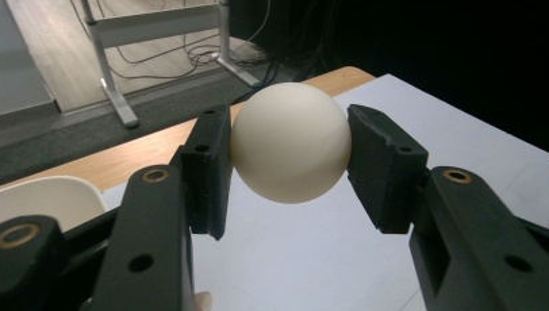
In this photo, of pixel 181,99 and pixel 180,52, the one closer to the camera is pixel 181,99.
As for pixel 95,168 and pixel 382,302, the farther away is pixel 95,168.
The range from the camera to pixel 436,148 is 47.4 cm.
